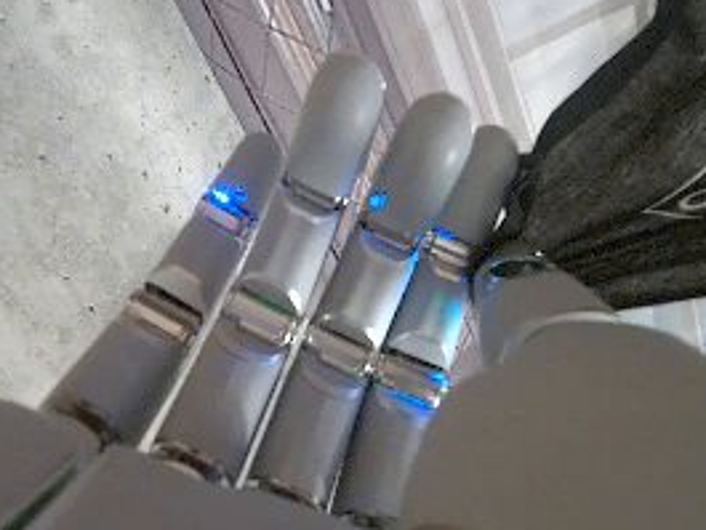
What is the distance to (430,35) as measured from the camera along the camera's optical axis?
1.479ft

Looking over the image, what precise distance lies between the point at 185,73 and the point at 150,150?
0.113 meters

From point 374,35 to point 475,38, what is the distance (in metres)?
0.071

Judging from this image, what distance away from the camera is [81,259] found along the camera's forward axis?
442 mm

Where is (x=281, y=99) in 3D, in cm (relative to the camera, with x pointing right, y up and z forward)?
(-5.9, 11.6, 48.0)

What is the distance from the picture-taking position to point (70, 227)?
1.446 ft

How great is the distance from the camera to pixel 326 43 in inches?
18.11

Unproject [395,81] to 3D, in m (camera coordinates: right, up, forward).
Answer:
(0.029, 0.123, 0.469)

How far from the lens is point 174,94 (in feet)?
1.980

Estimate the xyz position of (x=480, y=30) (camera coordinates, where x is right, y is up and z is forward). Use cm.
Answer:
(8.5, 14.5, 44.5)

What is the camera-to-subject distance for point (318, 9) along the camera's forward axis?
0.448 metres

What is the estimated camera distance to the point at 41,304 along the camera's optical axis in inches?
15.65

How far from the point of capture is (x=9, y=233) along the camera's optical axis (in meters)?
0.389

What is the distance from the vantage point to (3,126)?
40.7cm
